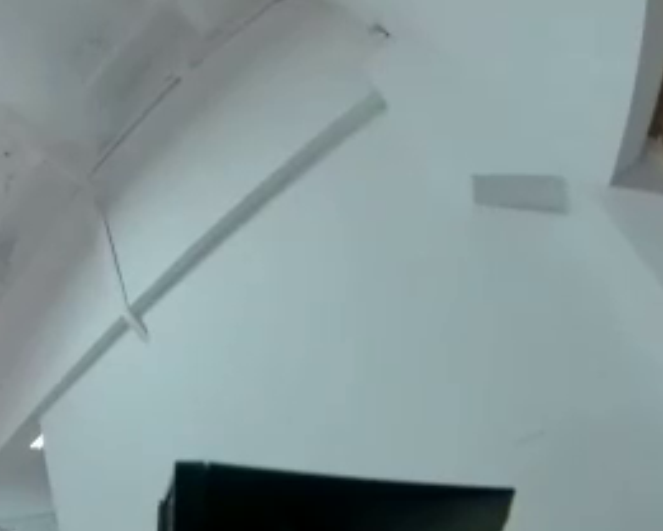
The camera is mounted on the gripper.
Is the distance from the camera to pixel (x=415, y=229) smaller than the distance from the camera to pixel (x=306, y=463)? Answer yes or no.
no
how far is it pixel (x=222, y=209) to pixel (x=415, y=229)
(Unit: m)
My estimate is 0.690m.
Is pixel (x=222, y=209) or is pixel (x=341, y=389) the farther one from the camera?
Pixel (x=222, y=209) is more distant.
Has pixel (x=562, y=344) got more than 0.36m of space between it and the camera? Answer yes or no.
yes
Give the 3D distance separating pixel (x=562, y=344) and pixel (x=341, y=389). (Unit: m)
I'd say 0.565m.
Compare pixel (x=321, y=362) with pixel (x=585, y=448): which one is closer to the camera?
Pixel (x=585, y=448) is closer to the camera.
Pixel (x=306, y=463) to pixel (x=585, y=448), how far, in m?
Roughly 0.702m in a straight line.
